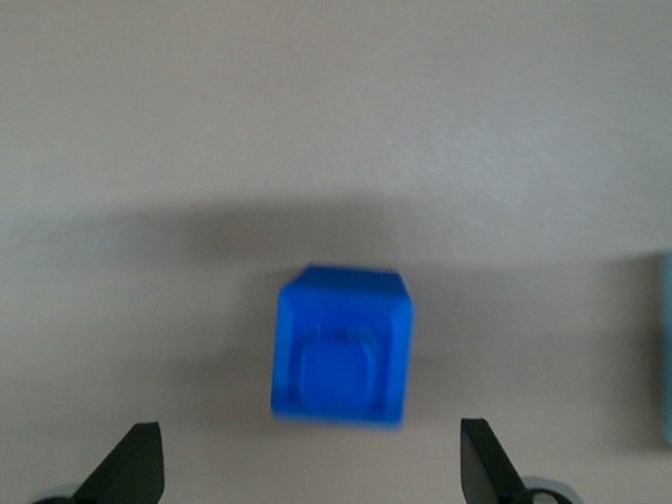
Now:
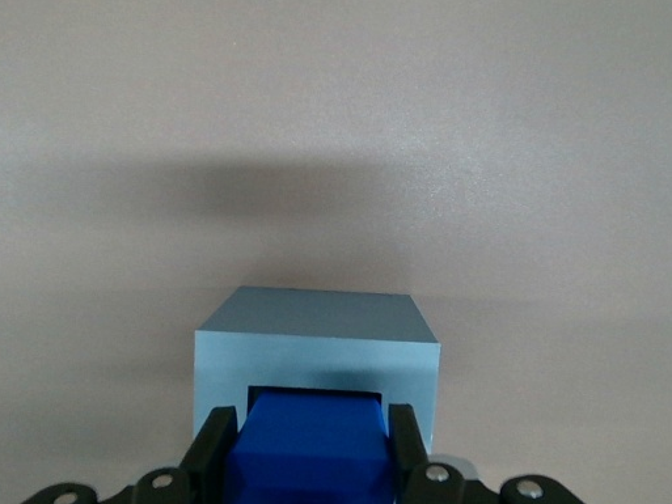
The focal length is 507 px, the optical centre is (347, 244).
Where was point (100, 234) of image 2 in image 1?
[512, 210]
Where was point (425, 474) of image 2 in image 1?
on the gripper
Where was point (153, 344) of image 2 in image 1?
[574, 330]
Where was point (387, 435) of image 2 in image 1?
on the gripper
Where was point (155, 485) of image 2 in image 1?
on the gripper
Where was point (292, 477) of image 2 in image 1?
moved
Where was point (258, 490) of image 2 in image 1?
moved
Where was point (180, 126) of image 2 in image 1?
[598, 84]
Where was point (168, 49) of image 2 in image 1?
[583, 2]
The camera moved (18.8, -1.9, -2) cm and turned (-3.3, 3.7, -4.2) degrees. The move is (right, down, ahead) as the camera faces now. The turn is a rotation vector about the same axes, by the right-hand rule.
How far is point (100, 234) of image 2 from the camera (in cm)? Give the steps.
In image 1: (512, 210)
Lens distortion: small
Corrected for the turn = (512, 210) rotated by (3.3, -3.7, 4.2) degrees = (480, 192)
Parallax in x = 480 − 100 = 380 px
Pixels from centre = 480 − 347 = 133 px
Depth = (focal length × move right − pixels from centre × move ahead) / parallax = (507 × 18.8 − 133 × (-2)) / 380 = (9531.6 − (-266)) / 380 = 9797.6 / 380 = 25.8 cm
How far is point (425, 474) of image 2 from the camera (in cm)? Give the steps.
In image 1: it moves with the camera, so can't triangulate
Estimated depth ≈ 10.5 cm
